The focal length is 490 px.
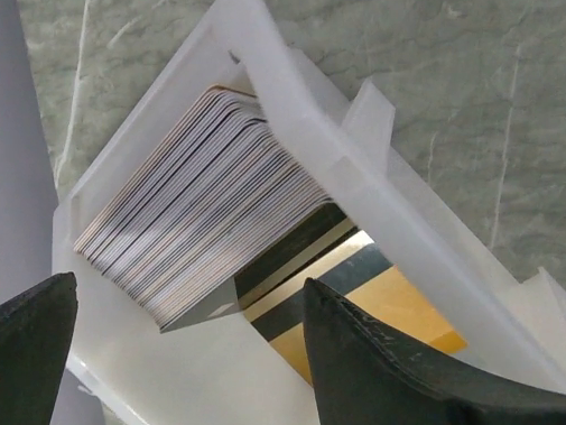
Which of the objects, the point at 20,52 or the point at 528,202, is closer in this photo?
the point at 528,202

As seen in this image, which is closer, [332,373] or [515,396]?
[515,396]

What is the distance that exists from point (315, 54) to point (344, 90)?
0.016 metres

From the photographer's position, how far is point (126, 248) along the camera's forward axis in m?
0.166

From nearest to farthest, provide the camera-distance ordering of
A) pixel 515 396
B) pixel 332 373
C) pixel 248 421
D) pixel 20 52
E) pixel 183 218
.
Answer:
1. pixel 515 396
2. pixel 332 373
3. pixel 183 218
4. pixel 248 421
5. pixel 20 52

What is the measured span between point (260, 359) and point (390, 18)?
138 mm

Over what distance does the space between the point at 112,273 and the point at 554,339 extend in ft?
0.466

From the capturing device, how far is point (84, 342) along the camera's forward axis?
155 millimetres

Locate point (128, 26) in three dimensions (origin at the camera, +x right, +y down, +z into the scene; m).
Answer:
(-0.060, -0.072, 0.182)

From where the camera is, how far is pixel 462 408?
0.060 m

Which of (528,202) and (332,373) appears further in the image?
(528,202)

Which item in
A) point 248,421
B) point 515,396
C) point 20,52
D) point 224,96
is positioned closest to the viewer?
point 515,396

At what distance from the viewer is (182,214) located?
15.5cm

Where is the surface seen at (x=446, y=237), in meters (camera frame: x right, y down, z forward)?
(0.054, 0.008, 0.173)

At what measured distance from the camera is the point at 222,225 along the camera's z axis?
0.153 meters

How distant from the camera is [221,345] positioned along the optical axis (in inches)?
7.57

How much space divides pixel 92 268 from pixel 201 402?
0.064 m

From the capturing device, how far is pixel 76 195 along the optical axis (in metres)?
0.195

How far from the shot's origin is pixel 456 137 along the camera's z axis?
0.176 m

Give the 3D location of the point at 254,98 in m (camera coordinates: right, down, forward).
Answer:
(-0.008, -0.032, 0.137)

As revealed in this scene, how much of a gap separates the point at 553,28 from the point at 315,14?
70 mm

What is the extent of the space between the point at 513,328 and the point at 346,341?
0.133 ft

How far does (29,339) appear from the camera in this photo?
10.2 centimetres
